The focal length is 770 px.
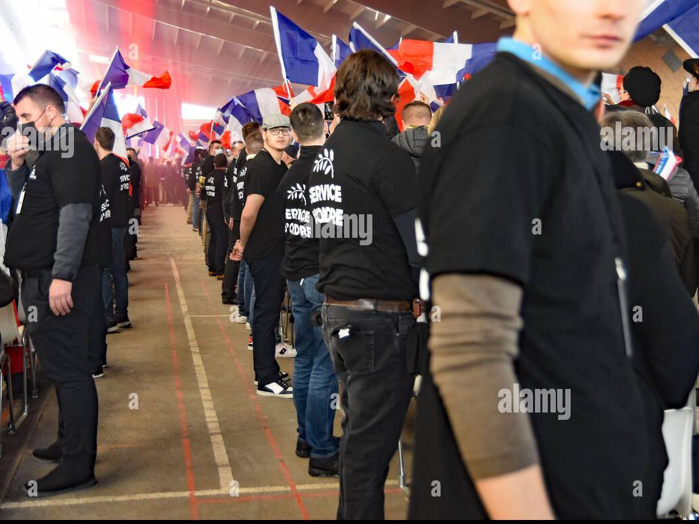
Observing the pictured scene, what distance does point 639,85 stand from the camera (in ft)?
13.7

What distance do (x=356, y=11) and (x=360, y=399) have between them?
17.7 metres

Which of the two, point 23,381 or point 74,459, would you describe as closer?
point 74,459

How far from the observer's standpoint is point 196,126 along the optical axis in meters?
46.9

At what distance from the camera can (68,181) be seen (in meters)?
3.98

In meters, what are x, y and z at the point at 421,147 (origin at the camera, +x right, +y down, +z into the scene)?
(0.47, -0.74, 5.00)

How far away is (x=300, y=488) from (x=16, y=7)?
29.0 metres

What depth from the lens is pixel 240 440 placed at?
514cm

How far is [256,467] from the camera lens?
15.3ft

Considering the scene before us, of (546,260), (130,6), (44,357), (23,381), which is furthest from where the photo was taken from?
(130,6)

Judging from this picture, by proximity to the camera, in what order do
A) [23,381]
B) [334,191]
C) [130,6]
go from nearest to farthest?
[334,191] < [23,381] < [130,6]

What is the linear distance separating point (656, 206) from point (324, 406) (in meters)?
2.36

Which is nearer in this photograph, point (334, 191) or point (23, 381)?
point (334, 191)

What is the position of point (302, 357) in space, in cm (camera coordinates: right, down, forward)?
(-29, 59, 475)

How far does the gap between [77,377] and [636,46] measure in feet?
26.2

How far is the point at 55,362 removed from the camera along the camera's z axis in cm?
412

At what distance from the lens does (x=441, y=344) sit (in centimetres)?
103

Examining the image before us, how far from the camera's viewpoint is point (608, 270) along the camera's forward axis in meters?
1.09

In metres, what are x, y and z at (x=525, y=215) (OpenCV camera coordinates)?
(0.23, -0.06, 1.02)

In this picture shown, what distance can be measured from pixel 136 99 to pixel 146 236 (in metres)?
7.67

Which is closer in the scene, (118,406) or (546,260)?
(546,260)

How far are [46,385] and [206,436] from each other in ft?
6.26

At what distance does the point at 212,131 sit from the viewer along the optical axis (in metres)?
16.3
